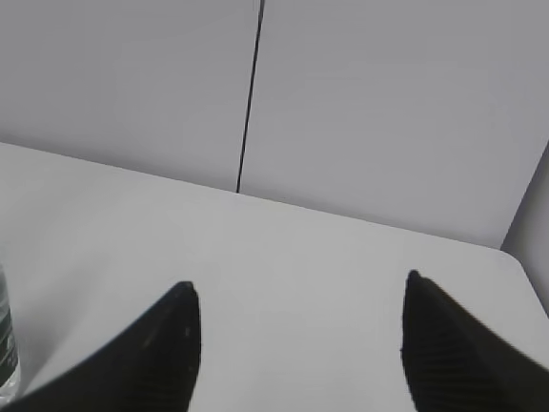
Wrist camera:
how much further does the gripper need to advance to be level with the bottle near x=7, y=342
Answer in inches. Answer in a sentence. The gripper's remaining advance to be level with the bottle near x=7, y=342 is 6.0 in.
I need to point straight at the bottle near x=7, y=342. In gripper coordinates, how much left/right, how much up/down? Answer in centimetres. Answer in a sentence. In the gripper's frame, pointing the fingers straight at the bottle near x=7, y=342 calls for a shift of 19.2 cm to the left and 13.4 cm down.
